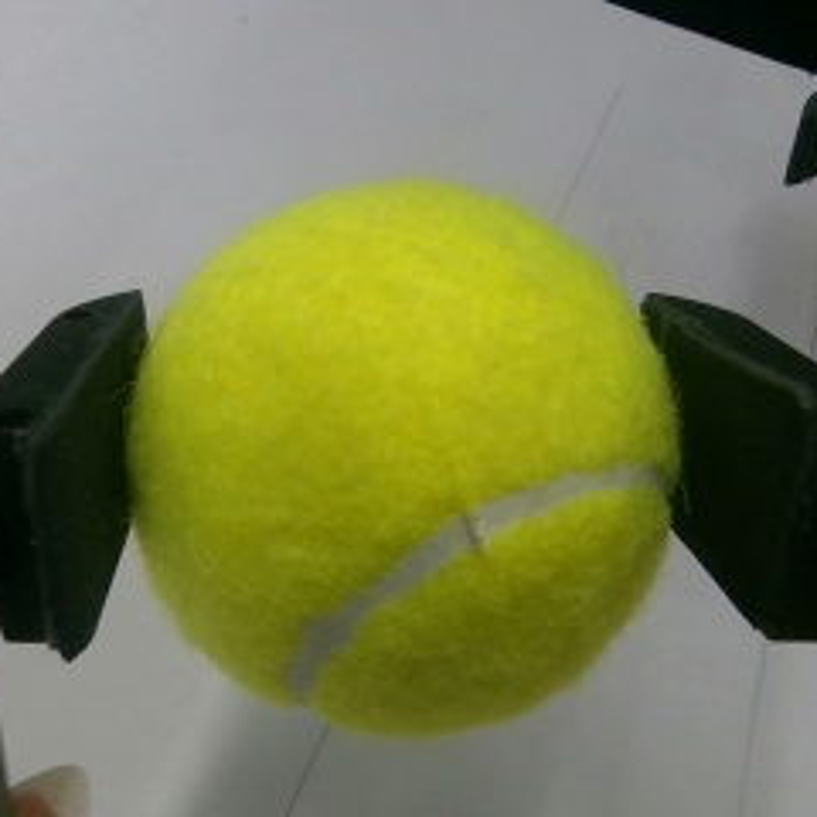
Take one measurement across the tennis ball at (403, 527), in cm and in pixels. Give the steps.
Actual size ≈ 5.3 cm
Edge pixels: (403, 182), (403, 733)
Size in the image = 733 - 182 = 551 px
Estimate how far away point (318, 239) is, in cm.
6.5
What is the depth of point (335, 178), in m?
0.26
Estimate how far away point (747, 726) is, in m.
0.17
